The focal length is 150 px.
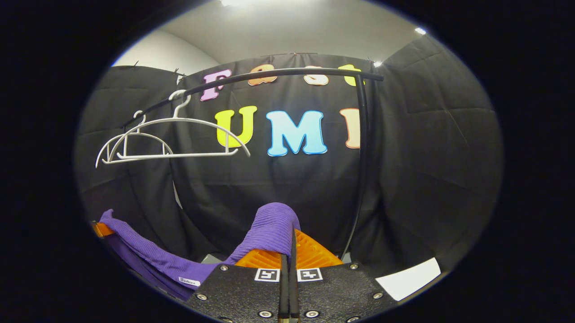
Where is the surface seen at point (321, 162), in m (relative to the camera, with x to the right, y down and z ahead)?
(0.204, -0.019, 0.861)

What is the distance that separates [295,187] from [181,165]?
2.753 feet

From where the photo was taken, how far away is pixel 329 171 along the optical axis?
2.827ft

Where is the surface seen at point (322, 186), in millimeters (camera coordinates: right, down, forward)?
(213, 155, 866)

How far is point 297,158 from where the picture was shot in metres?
0.86

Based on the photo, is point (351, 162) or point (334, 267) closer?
point (334, 267)

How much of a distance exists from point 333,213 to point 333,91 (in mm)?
957

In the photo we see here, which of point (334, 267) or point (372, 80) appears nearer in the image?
point (334, 267)

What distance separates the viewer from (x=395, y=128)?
69.7 centimetres

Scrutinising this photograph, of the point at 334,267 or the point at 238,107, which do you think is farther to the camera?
the point at 238,107

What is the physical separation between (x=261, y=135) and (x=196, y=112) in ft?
2.15

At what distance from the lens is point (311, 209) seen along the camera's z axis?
0.88 meters

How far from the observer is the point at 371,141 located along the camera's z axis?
84.3cm

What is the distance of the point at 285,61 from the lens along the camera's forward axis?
87.7 cm

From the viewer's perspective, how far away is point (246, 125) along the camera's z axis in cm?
90.2

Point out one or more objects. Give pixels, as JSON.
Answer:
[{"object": "white sheet", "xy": [409, 278]}, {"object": "black clothes rail", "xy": [278, 74]}]

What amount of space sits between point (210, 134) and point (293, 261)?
40.76 inches

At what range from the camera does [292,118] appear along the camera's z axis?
0.87m
